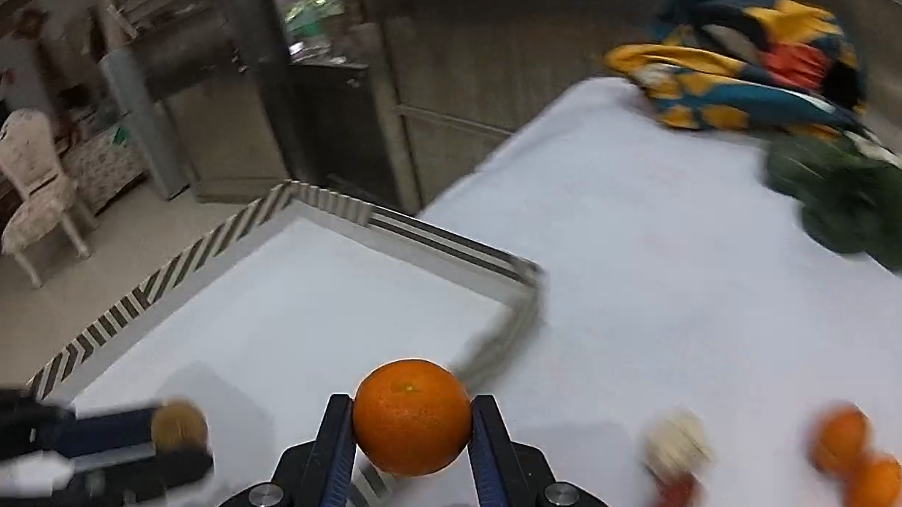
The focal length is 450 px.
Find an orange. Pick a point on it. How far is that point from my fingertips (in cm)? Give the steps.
Where the fingertips would meet: at (407, 420), depth ≈ 12.9 cm
Orange: at (409, 415), depth ≈ 10.8 cm
Ahead = object depth - fingertip depth = 10.8 - 12.9 = -2.1 cm
Right of the fingertips ≈ 0.0 cm
Down from the fingertips ≈ -0.7 cm
Straight-line distance = sqrt(ahead^2 + right^2 + down^2) = sqrt((-2.1)^2 + 0.0^2 + (-0.7)^2) = 2.2 cm
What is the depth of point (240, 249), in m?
0.32
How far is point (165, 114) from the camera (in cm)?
201.9
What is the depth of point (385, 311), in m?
0.26
